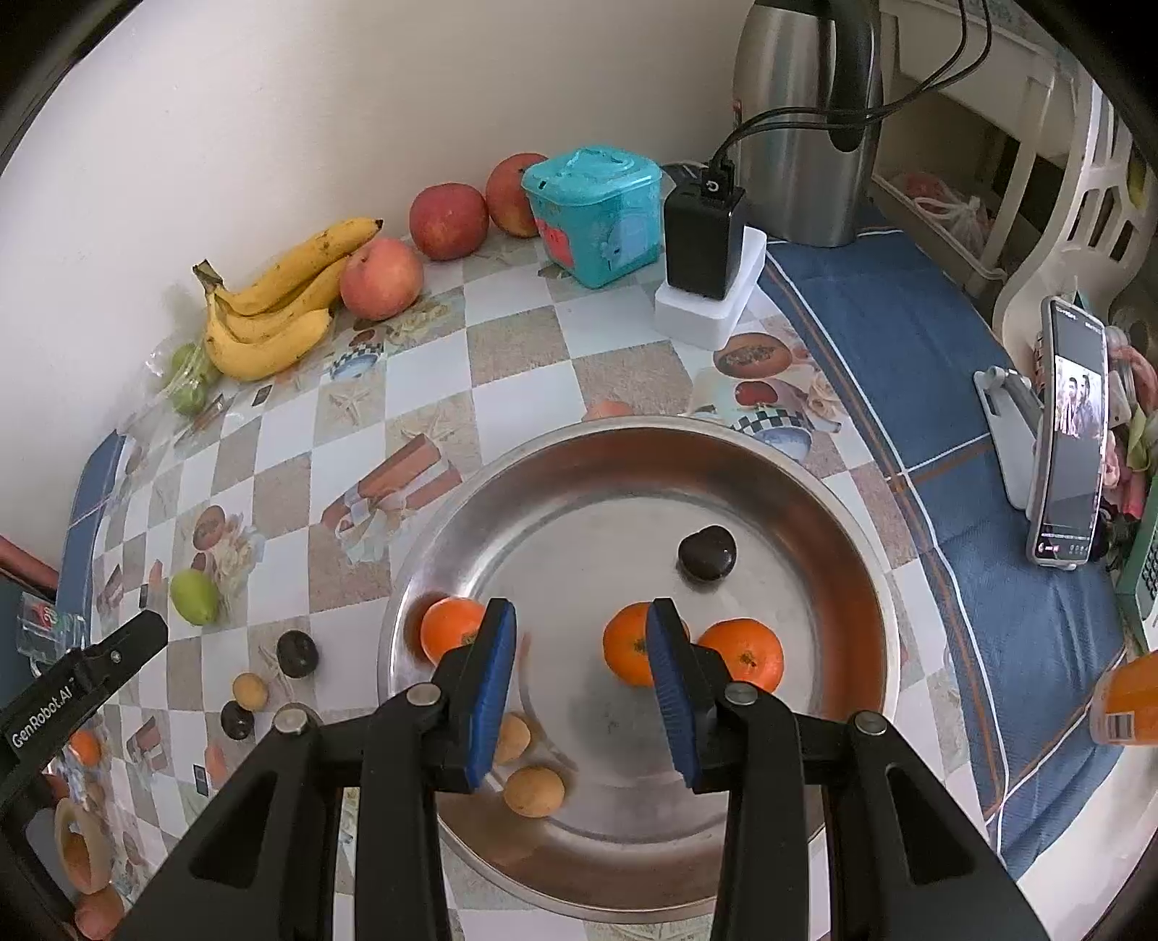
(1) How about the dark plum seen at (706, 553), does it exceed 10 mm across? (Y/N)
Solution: Y
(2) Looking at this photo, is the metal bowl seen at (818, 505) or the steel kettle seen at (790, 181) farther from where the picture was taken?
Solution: My answer is the steel kettle.
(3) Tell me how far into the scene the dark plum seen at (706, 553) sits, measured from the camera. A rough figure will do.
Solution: About 19 cm.
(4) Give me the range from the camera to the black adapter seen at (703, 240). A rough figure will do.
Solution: About 20 cm from the camera.
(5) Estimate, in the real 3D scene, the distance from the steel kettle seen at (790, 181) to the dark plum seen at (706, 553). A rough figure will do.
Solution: Looks like 31 cm.
